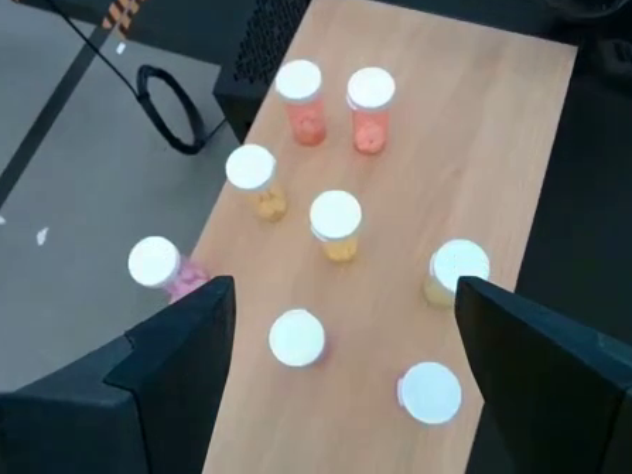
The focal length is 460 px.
Query: Which direction, left or right as seen in the image, should the bottle located at (252,162) be nudged to get it farther from the white cap located at (429,388)?
a: left b: right
Result: a
Query: After a left-right flip of the image, is the bottle located at (252,162) to the left or right of the white cap located at (429,388)?
a: right b: left
Result: a
Query: Treating the image as a 2D array with row 0 at the bottom, is the white cap located at (429,388) in a lower-numbered row than the bottle located at (252,162)?
a: yes b: no
Result: a
